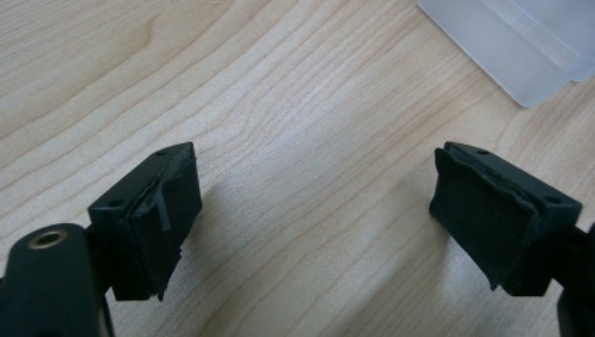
How far does the spot at pixel x=24, y=177 lie from the point of view of this shot? Reply in plain English.
Maybe 0.104m.

Work out whether the spot at pixel x=183, y=278 or the spot at pixel x=498, y=49 is the more distant one. Reply in plain English.
The spot at pixel x=498, y=49 is the farther one.

For the log: distance between the spot at pixel x=236, y=238 and the spot at pixel x=498, y=49? Reply in plain English.
Best guess: 0.122m.

The spot at pixel x=236, y=238 or the spot at pixel x=156, y=172: which one is nearer the camera? Reply in plain English.
It's the spot at pixel x=156, y=172.

